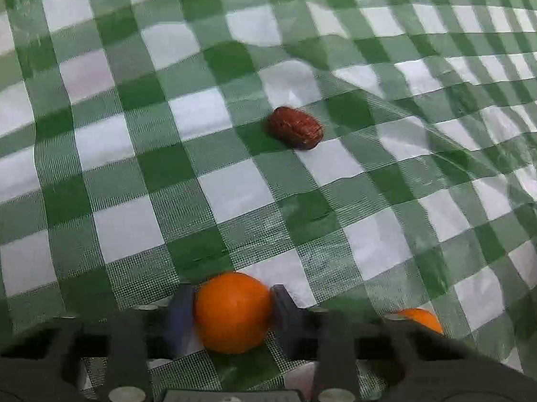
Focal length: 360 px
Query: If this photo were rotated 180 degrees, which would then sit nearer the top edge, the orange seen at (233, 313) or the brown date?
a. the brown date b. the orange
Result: b
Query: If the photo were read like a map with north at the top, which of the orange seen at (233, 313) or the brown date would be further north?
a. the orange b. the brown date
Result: b
